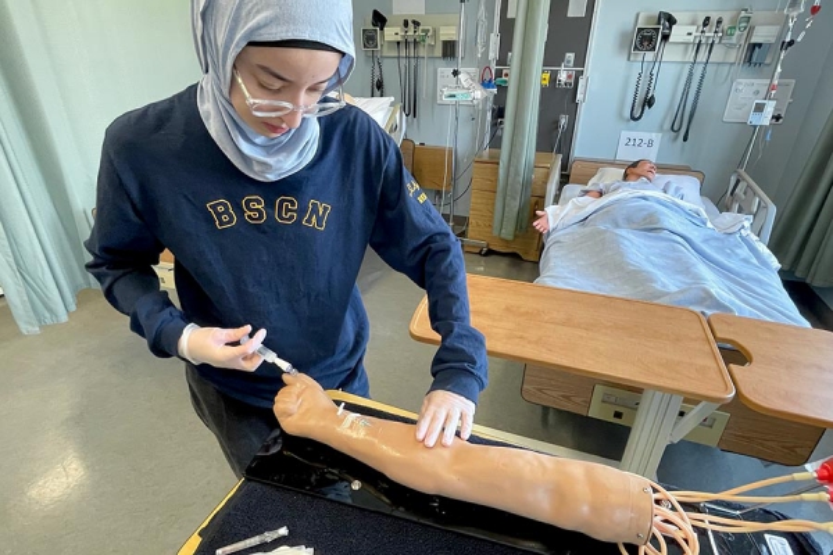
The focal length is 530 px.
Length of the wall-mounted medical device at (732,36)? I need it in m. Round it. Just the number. 0.7
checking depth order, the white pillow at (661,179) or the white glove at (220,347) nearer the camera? white glove
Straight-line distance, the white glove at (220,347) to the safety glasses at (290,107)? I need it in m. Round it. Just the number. 0.4
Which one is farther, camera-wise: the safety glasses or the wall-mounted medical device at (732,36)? wall-mounted medical device
